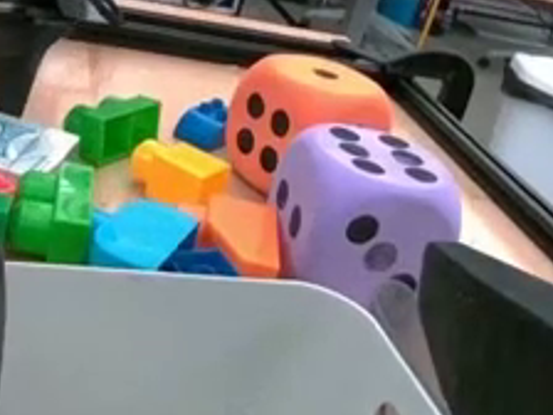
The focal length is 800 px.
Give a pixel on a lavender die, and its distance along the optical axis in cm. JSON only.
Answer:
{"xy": [374, 206], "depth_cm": 39.7}

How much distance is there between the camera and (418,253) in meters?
0.41

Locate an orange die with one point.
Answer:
(299, 122)

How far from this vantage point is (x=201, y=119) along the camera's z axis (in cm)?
57.0

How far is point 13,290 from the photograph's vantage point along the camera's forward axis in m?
0.25

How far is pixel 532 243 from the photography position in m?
0.58

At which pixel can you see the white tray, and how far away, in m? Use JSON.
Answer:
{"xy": [117, 406], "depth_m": 0.284}

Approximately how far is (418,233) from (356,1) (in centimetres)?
238.4

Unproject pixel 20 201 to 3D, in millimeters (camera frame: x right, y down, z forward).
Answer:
(-122, -3, 366)

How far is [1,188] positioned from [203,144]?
207 millimetres

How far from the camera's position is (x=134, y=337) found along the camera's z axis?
0.27 m

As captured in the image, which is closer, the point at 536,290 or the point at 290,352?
the point at 536,290

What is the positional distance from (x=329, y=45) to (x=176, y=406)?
605 mm

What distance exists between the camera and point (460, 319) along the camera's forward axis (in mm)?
101

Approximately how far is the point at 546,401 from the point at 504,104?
228.6 centimetres

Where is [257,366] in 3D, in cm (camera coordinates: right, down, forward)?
(-0.8, 5.7, 29.6)

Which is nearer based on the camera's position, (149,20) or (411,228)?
(411,228)

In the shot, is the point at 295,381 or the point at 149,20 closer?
the point at 295,381

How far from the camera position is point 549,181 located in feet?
7.34

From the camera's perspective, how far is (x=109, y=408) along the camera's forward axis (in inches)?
11.17
